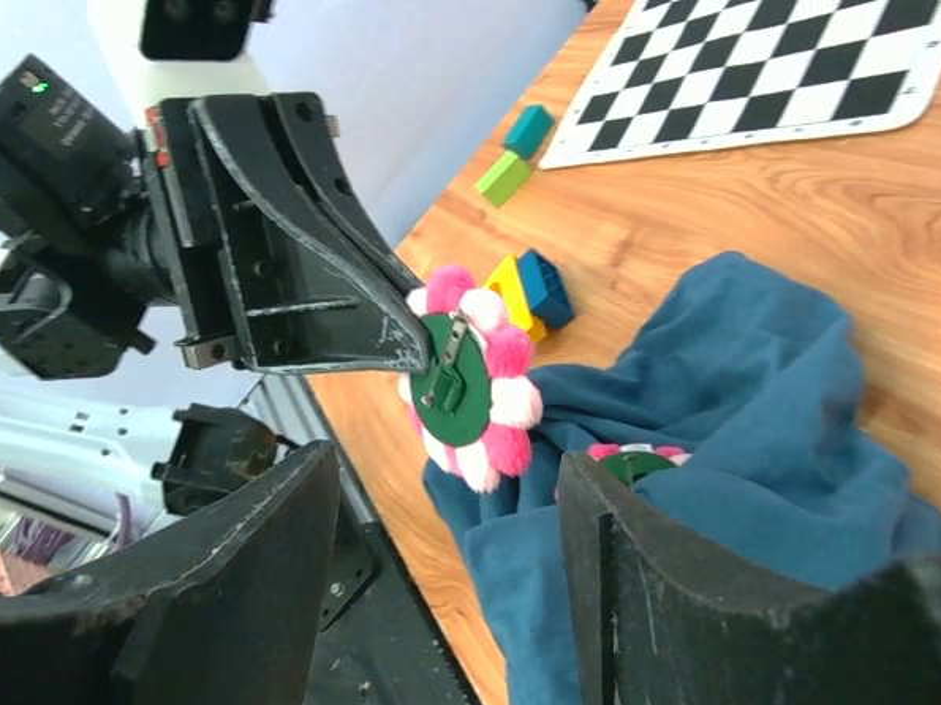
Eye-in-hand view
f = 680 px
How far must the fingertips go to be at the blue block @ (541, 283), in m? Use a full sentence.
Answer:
From the end effector fingertips to the blue block @ (541, 283) it is 0.375 meters.
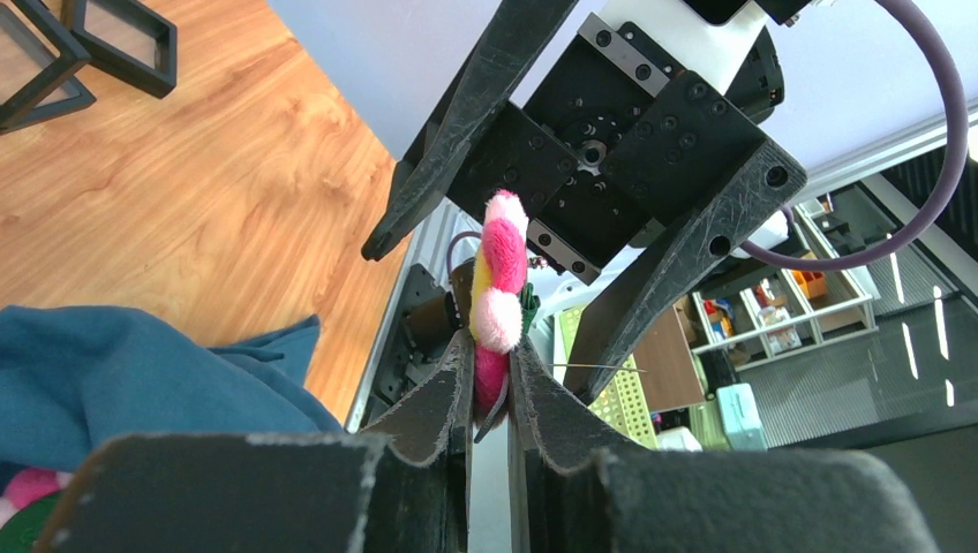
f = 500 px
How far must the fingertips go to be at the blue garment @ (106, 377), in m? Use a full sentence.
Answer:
From the end effector fingertips to the blue garment @ (106, 377) it is 0.172 meters.
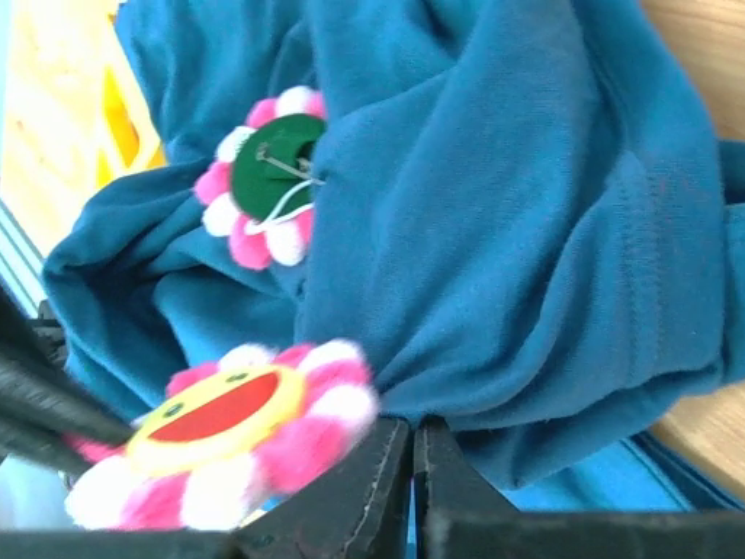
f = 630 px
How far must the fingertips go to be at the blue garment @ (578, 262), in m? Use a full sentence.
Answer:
From the end effector fingertips to the blue garment @ (578, 262) it is 0.053 meters.
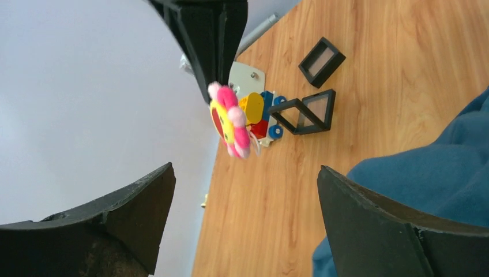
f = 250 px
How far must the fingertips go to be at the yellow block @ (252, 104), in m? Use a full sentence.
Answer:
From the end effector fingertips to the yellow block @ (252, 104) it is 0.337 meters.
